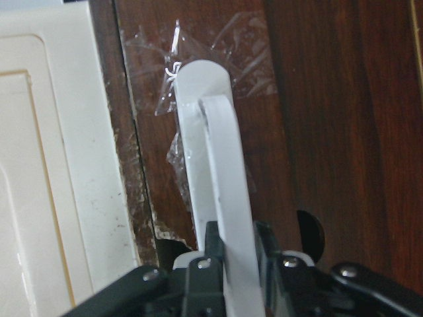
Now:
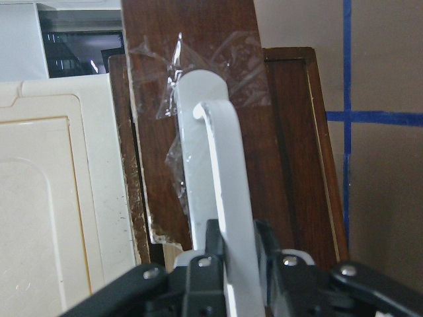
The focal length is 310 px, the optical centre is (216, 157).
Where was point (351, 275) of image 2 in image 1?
on the gripper
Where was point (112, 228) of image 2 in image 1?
[105, 241]
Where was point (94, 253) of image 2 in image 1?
[81, 279]
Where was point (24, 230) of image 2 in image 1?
out of view
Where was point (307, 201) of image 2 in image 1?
[405, 196]
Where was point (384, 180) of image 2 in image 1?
out of view
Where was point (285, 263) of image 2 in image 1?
on the gripper
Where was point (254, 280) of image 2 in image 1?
moved
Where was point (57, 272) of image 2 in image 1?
[29, 306]
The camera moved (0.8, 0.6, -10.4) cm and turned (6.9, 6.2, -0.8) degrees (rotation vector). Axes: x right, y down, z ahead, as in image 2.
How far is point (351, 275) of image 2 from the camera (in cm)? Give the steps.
In image 1: it moves with the camera, so can't triangulate
Depth ≈ 10.0 cm
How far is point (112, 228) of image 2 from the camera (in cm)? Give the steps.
In image 1: (105, 241)
Lens distortion: small
Without the rotation = (105, 241) rotated by (-6.9, -6.2, 0.8) degrees = (58, 286)
Parallax in y = 286 - 228 = 58 px
Pixels from centre = 286 - 157 = 129 px
Depth = (focal length * move down - pixels from centre * move ahead) / parallax = (310 * 0.6 - 129 * (-10.4)) / 58 = (186 - (-1341.6)) / 58 = 1527.6 / 58 = 26.3 cm
